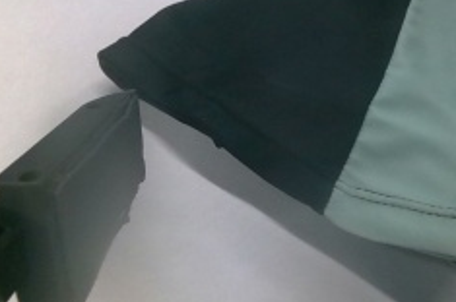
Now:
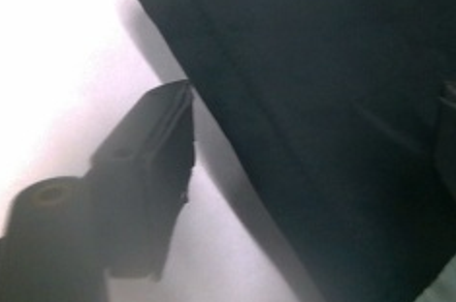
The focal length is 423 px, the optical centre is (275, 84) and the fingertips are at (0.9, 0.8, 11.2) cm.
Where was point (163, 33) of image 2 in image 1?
[132, 91]
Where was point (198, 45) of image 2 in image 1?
[160, 82]
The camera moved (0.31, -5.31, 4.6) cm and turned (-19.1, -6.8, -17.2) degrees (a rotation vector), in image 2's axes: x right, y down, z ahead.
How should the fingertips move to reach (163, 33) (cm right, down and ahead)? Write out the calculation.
In image 1: (132, 91)
Lens distortion: small
With the camera's turn undone = (132, 91) rotated by (19.1, 6.8, 17.2) degrees = (204, -88)
Parallax in y = -88 - 33 = -121 px
Pixels from centre = -88 - 84 = -172 px
Depth = (focal length · move down - pixels from centre · move ahead) / parallax = (423 · (-5.31) - (-172) · 4.6) / (-121) = (-2246.13 - (-791.2)) / (-121) = -1454.93 / (-121) = 12.0 cm
Right of the camera = (x - centre x) · depth / focal length = (163 - 275) · 12.0 / 423 = -3.2 cm
Down from the camera = (y - centre y) · depth / focal length = (33 - 84) · 12.0 / 423 = -1.4 cm
From the fingertips = (right, down, depth) - fingertips = (-3.2, -1.4, 12.0) - (0.9, 0.8, 11.2) = (-4.1, -2.2, 0.8) cm
Would closing now pinch that exact spot? no
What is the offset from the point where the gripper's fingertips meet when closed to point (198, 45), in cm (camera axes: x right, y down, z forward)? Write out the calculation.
In image 1: (160, 82)
Lens distortion: small
With the camera's turn undone = (160, 82) rotated by (19.1, 6.8, 17.2) degrees = (234, -90)
Parallax in y = -90 - 45 = -135 px
Pixels from centre = -90 - 84 = -174 px
Depth = (focal length · move down - pixels from centre · move ahead) / parallax = (423 · (-5.31) - (-174) · 4.6) / (-135) = (-2246.13 - (-800.4)) / (-135) = -1445.73 / (-135) = 10.7 cm
Right of the camera = (x - centre x) · depth / focal length = (198 - 275) · 10.7 / 423 = -1.9 cm
Down from the camera = (y - centre y) · depth / focal length = (45 - 84) · 10.7 / 423 = -1.0 cm
From the fingertips = (right, down, depth) - fingertips = (-1.9, -1.0, 10.7) - (0.9, 0.8, 11.2) = (-2.8, -1.8, -0.5) cm
Would closing now pinch that exact spot? no
